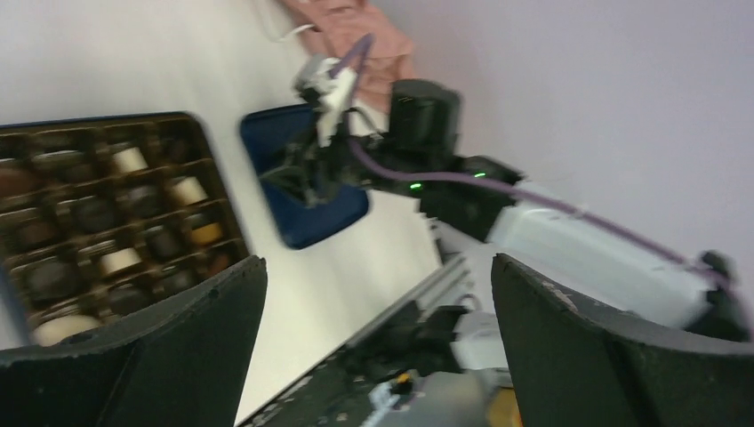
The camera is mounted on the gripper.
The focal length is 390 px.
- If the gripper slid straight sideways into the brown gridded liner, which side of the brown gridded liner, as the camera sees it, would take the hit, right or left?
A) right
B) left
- A) right
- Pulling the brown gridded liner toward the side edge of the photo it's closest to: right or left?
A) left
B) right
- A) left
